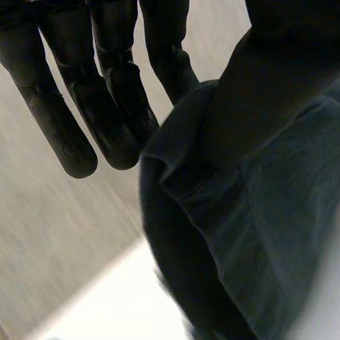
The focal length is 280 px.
Looking at this photo, what's the depth of the surface at x=228, y=47? Measure in metres.
0.915 m.
Measure the surface at x=97, y=279 to the surface at x=209, y=19, straight line. Measure in metres.
0.837 m.
What is the distance between the camera and the surface at x=20, y=273? Measure in metres.
0.609 m.
Distance between the surface at x=57, y=201 and the surface at x=20, y=273 please
Measure in metres.
0.180 m.
